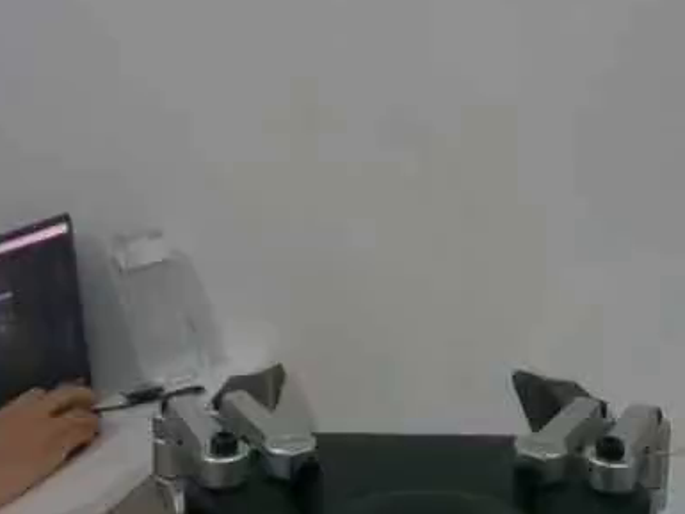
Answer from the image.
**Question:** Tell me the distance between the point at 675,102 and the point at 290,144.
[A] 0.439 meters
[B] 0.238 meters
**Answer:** A

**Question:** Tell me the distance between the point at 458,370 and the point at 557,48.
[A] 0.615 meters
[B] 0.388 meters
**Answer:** B

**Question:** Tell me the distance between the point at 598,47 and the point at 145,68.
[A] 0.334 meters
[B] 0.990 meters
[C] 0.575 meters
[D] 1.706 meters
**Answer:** C

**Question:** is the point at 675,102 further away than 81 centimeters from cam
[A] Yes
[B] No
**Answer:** B

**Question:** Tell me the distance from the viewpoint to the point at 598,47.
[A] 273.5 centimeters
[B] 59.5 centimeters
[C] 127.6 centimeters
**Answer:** B

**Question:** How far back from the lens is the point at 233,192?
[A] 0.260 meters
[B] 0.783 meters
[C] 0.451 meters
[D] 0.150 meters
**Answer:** B

